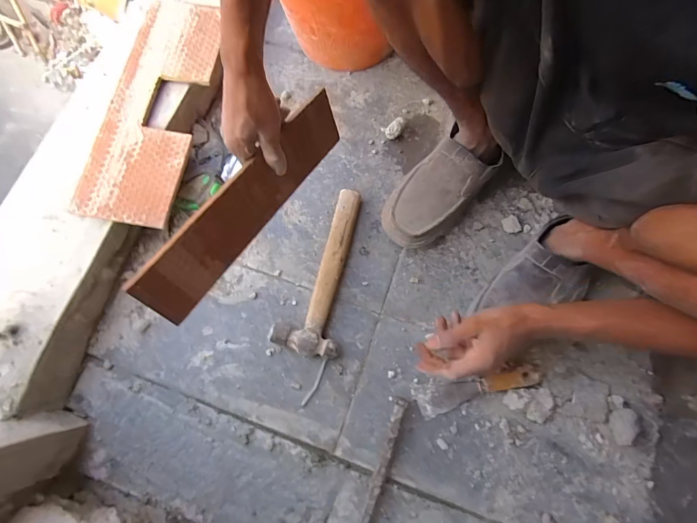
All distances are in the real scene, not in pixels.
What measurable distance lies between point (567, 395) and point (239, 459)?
0.45 metres

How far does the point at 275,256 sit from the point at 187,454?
29.9cm

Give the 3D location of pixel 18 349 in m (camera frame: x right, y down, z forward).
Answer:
(-0.416, 0.111, 0.444)

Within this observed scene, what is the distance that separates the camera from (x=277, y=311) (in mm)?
519

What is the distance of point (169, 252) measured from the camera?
0.34 metres

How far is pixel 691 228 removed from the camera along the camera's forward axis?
0.755 feet

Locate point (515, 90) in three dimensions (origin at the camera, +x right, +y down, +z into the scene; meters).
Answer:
(0.168, -0.172, 0.354)

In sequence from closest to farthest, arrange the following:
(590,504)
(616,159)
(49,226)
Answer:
(616,159) < (590,504) < (49,226)

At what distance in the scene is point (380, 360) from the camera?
50.0 centimetres

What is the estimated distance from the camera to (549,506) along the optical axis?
0.44 meters

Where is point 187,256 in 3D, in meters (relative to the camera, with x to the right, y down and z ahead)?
(-0.167, -0.006, 0.364)

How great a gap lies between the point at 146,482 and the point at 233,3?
56.7cm

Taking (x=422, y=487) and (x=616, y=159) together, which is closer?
(x=616, y=159)

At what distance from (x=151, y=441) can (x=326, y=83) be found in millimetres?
618

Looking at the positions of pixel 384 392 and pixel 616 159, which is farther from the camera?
pixel 384 392

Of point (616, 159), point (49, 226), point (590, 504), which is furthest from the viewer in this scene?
point (49, 226)

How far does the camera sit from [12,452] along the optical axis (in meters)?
0.38

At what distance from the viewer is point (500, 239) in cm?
53.3

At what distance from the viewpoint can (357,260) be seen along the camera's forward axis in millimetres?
536

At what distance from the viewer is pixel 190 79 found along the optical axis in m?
0.54

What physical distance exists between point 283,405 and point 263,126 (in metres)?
0.36

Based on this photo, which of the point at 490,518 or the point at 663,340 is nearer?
the point at 663,340

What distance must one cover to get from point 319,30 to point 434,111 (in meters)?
0.22
